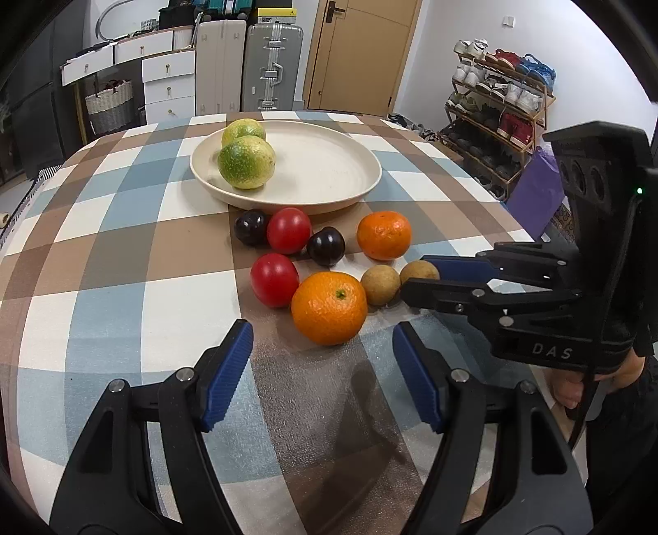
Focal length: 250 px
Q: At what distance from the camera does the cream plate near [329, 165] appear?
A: It's roughly 13.3in from the lens.
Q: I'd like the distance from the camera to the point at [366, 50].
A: Maybe 83.4in.
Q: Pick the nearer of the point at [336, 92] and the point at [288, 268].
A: The point at [288, 268] is nearer the lens.
